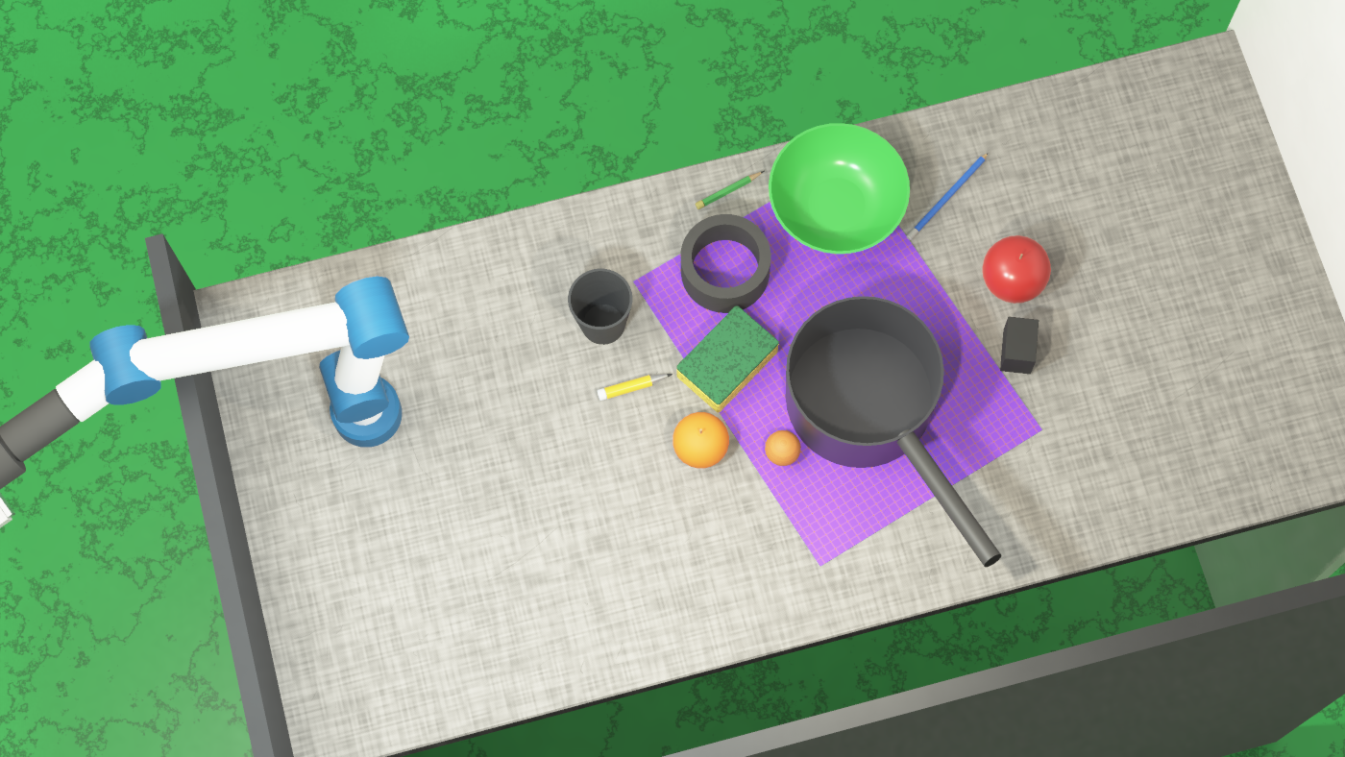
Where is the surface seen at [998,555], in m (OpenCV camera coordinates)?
(0.339, 0.184, 2.424)

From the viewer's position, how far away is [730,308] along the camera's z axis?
2.626 m

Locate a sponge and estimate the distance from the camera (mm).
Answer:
[727,358], 2584 mm

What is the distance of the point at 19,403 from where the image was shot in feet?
11.715

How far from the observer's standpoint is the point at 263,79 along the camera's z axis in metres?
3.735

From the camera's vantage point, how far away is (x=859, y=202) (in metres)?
2.674

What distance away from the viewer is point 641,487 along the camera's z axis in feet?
8.457

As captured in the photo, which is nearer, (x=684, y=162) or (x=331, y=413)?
(x=331, y=413)

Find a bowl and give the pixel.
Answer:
(839, 188)

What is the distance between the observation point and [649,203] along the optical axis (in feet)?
8.802

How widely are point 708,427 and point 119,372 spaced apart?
627 mm

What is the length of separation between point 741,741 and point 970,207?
30.79 inches

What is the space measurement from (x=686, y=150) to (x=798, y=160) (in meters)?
1.033

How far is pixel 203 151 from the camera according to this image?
369.8 cm

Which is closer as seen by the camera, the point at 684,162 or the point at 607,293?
the point at 607,293

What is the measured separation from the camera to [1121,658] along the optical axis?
221.6 centimetres

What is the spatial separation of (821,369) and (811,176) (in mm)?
233

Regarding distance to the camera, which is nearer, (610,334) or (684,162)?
(610,334)

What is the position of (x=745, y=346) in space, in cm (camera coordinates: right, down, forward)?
(8.0, -3.6, 258.8)
